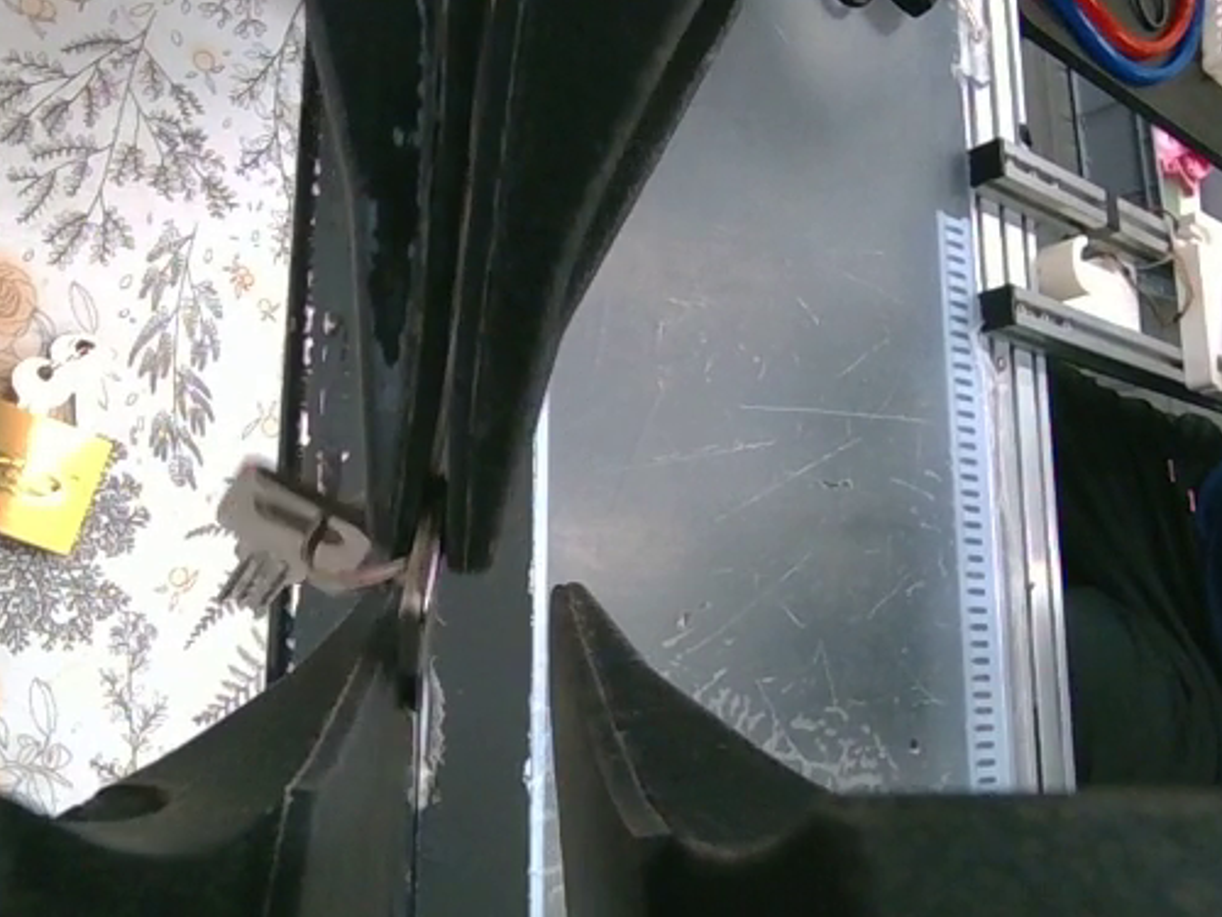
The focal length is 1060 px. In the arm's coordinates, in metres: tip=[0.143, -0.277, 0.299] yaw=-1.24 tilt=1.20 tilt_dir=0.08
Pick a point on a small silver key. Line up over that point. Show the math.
Small silver key: at (306, 539)
Going straight down, the gripper lands at: (62, 676)
Offset right in the image ≈ -0.033 m (as if seen from straight overhead; perspective puts the point's pixel right of the landing spot)
Offset up in the image ≈ 0.002 m
Image right, in the arm's axes = (cos(yaw), sin(yaw)) = (cos(-1.24), sin(-1.24)) = (0.325, -0.946)
Image up, in the arm's axes = (-sin(yaw), cos(yaw)) = (0.946, 0.325)
Move = offset right * image right + offset up * image up = -0.033 * (0.325, -0.946) + 0.002 * (0.946, 0.325) = (-0.009, 0.032) m
New position = tip + move = (0.143, -0.277) + (-0.009, 0.032) = (0.134, -0.245) m
Length of the move = sqrt((-0.009)^2 + 0.032^2) = 0.033 m
Lined up already (within 0.02 m)? 0.033 >= 0.02, so no
